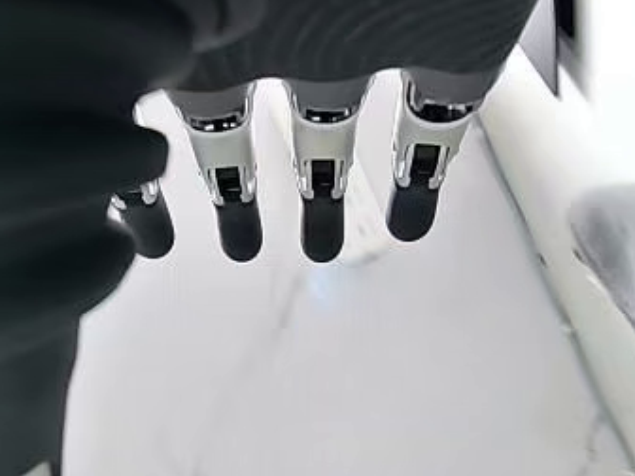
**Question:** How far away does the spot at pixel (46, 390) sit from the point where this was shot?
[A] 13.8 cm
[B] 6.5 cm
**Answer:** B

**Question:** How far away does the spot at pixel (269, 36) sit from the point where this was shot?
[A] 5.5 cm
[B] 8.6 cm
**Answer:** B

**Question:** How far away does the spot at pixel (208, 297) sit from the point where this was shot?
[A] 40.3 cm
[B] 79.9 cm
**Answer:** B

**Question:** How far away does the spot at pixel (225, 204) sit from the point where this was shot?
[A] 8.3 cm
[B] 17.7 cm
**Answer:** B

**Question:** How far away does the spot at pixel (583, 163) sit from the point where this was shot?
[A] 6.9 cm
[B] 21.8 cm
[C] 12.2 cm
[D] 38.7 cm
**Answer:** D

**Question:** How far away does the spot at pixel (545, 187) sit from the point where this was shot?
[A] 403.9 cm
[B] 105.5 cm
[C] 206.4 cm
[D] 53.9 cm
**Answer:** D

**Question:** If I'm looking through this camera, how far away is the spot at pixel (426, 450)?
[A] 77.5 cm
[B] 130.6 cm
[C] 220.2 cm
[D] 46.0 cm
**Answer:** A

